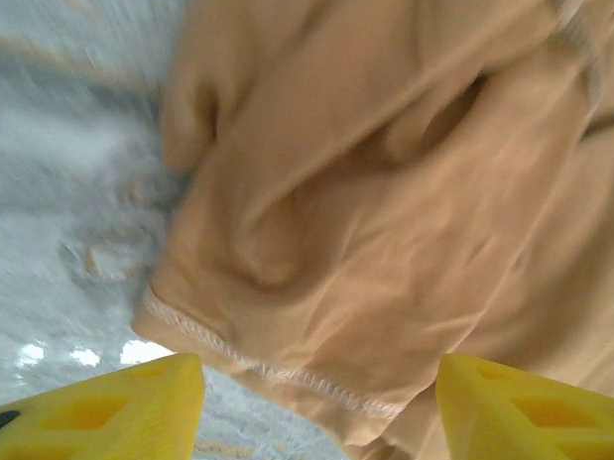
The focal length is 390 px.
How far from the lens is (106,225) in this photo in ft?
0.408

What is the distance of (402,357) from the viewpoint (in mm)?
134

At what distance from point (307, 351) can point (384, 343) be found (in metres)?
0.026

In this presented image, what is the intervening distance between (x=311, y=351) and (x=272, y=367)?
14 mm

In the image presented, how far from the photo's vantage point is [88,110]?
0.115m

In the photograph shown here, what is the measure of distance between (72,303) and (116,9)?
9.1 cm

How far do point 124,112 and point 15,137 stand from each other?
30 mm

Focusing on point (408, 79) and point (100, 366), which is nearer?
point (408, 79)

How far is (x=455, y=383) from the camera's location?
3.20 inches

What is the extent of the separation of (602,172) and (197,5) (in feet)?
0.566

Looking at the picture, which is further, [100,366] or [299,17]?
[100,366]

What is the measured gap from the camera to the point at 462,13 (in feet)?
0.357

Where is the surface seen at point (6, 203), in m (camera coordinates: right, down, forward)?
(-0.088, -0.008, 0.114)

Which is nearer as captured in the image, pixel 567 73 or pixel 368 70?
pixel 368 70

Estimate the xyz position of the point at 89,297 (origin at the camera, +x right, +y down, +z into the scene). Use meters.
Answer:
(-0.071, 0.022, 0.128)

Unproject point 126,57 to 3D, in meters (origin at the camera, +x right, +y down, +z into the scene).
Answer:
(-0.053, -0.051, 0.115)

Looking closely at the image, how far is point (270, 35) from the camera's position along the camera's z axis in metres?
0.108

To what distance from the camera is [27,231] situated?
11.7 cm

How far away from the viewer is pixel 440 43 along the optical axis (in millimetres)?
108

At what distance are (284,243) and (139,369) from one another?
52mm

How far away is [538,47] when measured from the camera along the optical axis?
12.5cm
